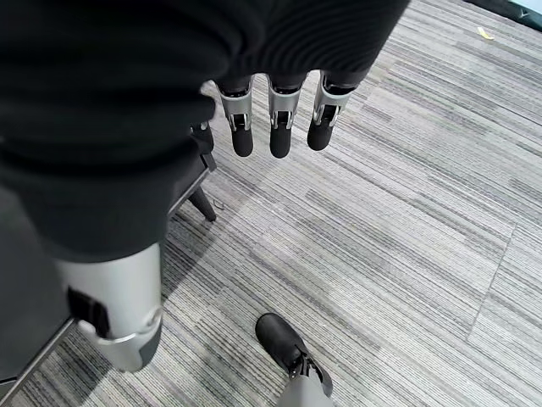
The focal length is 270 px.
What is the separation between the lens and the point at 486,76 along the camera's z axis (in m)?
0.747

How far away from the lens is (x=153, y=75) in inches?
2.02

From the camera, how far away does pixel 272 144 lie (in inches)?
7.34

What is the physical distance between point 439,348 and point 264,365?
1.139 feet

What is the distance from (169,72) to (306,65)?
0.135ft

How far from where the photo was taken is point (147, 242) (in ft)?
0.221

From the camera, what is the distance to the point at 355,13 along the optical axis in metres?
0.062

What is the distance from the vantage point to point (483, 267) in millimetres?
566

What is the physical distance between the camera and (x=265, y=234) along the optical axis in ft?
2.023

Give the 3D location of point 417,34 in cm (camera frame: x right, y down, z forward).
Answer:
(49.8, -56.9, 81.7)

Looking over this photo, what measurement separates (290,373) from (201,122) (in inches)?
20.24

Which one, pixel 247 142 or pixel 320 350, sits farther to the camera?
pixel 320 350

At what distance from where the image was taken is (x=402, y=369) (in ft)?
1.672

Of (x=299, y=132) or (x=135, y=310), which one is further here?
(x=299, y=132)

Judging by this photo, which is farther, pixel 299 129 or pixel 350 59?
pixel 299 129

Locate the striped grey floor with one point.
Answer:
[406,213]

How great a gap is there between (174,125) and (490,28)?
1197 mm

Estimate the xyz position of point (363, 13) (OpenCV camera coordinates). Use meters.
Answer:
(0.025, -0.049, 0.063)
